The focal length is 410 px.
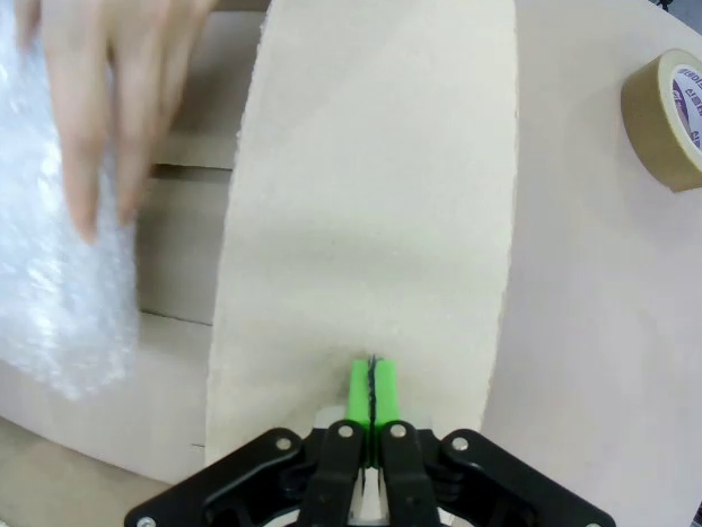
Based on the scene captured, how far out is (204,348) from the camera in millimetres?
242

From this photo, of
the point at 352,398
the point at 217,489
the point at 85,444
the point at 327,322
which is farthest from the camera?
the point at 85,444

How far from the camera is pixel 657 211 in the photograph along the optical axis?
10.00 inches

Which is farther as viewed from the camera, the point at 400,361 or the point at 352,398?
the point at 400,361

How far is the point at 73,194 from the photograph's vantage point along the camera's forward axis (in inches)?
5.57

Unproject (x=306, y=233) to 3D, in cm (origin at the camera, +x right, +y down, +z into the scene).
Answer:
(-1.6, -1.1, 14.8)

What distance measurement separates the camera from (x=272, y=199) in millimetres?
148

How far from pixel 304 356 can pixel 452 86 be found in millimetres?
122

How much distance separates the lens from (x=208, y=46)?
0.245 meters

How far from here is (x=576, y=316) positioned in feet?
0.820

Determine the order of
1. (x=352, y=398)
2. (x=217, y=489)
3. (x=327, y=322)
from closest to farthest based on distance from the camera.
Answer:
(x=217, y=489)
(x=352, y=398)
(x=327, y=322)

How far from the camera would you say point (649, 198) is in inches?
10.01

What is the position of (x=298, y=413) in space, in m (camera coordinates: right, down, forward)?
(-0.019, 0.055, 0.139)

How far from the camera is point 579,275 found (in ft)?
0.822

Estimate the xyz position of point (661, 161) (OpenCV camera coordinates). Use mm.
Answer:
(236, -79, 235)

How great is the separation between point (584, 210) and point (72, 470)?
41.3cm

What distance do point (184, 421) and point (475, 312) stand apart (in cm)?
20.5

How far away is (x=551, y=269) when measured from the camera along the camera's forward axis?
0.820 ft

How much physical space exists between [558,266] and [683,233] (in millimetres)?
140

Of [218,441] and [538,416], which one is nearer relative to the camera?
[218,441]

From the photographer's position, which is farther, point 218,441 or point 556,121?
point 556,121

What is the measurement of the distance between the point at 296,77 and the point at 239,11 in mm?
156

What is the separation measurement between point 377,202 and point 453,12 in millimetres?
96
